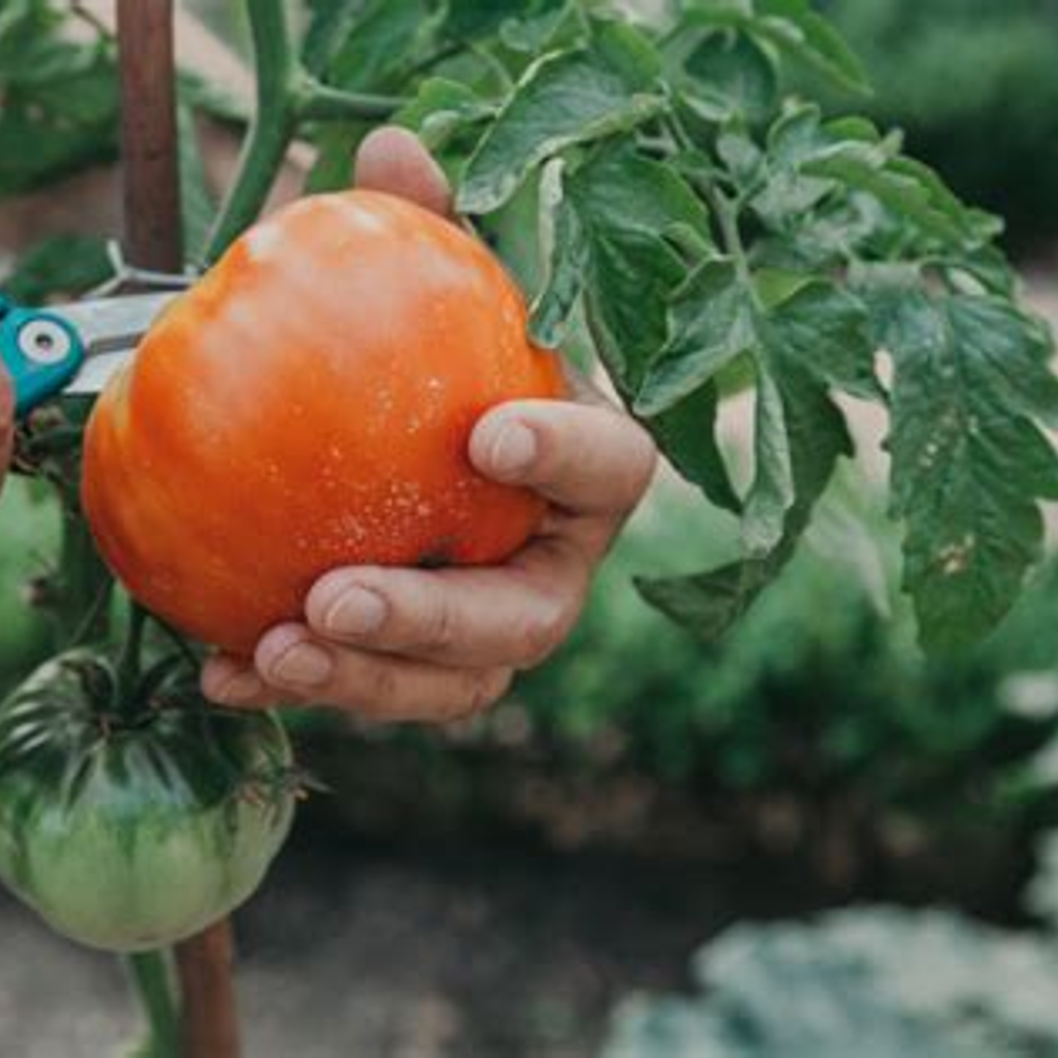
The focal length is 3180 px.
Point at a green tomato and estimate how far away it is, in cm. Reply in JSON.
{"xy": [128, 808], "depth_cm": 75.2}
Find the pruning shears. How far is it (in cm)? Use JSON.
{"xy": [25, 359], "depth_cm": 74.3}
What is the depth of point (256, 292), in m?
0.68
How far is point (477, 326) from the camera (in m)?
0.68
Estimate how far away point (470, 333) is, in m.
0.68
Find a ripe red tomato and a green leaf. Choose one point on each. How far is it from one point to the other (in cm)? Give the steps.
Ripe red tomato: pixel (313, 416), depth: about 67.2 cm
Green leaf: pixel (969, 453), depth: about 72.5 cm
Gap in the image plane: about 14.9 cm
Depth gap = 72.5 - 67.2 = 5.3 cm
Distance = sqrt(gap in the image plane^2 + depth gap^2) = sqrt(14.9^2 + 5.3^2) = 15.8 cm
